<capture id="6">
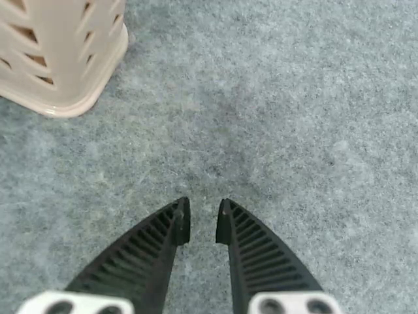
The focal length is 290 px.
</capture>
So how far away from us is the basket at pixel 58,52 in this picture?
10.8 centimetres
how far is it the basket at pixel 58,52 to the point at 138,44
7.6 centimetres
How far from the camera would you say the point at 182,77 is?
18.1 centimetres
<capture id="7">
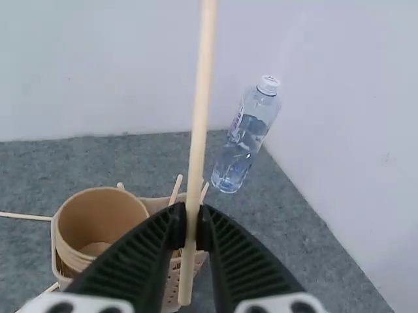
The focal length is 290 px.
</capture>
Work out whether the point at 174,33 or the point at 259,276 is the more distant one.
the point at 174,33
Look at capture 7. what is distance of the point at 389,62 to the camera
45.8 centimetres
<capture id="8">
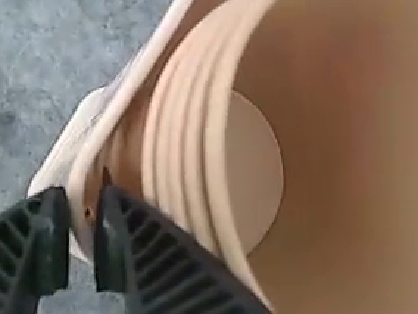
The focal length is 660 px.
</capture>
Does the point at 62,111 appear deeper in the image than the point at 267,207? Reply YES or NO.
YES
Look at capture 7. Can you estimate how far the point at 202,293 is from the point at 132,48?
40.9 centimetres
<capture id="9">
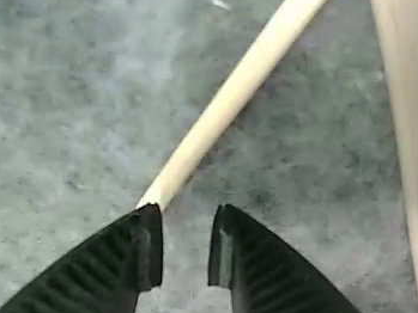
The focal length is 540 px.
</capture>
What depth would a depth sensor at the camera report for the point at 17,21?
10.5 centimetres
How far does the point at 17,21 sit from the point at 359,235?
9.3 centimetres
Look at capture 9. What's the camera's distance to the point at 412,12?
9.9 centimetres
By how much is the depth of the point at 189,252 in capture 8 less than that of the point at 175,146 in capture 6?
5.3 centimetres
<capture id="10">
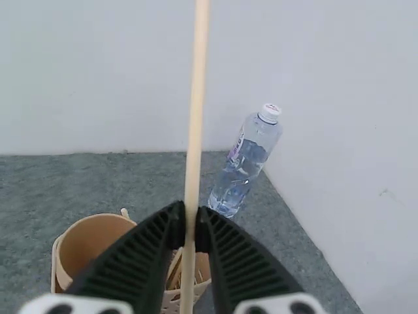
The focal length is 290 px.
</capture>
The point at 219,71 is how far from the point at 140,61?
15.8 centimetres
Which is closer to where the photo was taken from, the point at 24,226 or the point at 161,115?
the point at 24,226
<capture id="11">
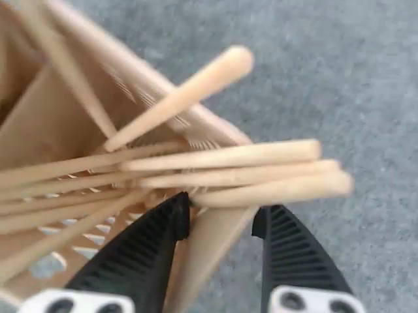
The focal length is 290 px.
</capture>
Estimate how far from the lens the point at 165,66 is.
24.5 centimetres
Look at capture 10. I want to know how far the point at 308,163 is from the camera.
60.9 centimetres
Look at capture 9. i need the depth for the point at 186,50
10.6 centimetres
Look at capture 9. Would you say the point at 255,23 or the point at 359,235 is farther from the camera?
the point at 359,235
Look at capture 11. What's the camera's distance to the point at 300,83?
26.8 centimetres
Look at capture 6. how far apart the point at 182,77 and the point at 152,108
2.9 centimetres
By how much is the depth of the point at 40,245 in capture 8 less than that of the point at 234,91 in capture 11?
13.6 centimetres
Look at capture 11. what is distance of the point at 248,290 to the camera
24.8 centimetres
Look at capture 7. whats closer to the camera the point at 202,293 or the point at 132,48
the point at 202,293
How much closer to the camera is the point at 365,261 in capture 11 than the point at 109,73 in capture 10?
22.6 centimetres
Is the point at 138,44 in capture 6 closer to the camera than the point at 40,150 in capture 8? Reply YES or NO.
YES
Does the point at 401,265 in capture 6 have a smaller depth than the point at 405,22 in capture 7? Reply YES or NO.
YES
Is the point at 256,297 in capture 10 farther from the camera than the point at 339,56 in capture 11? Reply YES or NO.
NO
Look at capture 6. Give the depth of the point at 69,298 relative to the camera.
7.2 centimetres
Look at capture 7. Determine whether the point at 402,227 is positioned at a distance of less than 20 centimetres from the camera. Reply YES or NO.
NO
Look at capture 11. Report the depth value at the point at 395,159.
28.3 centimetres
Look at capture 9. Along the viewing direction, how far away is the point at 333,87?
11.0 centimetres
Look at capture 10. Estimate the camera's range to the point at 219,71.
58.4 centimetres
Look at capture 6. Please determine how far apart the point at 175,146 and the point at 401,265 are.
16.8 centimetres
